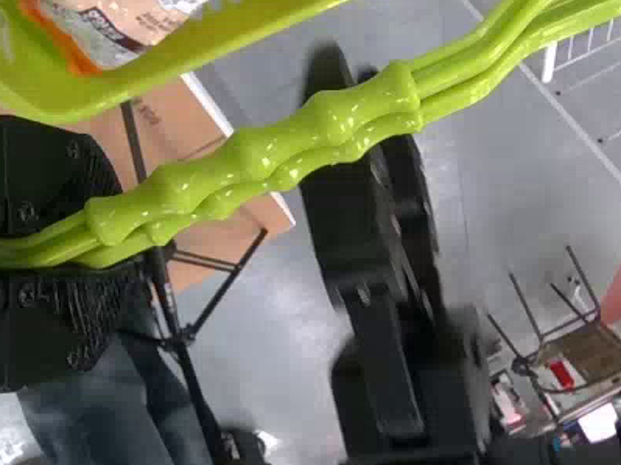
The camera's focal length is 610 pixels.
Need depth of the surface at (310, 136) from the camera. Give it in inches. No need to be exact. 6 inches
How far away does the surface at (260, 14) sit from the point where this was shot (inches)? No need to be exact. 13 inches
Distance of the basket handle at pixel (262, 157) from the lens (inches)? No need to be exact. 6 inches
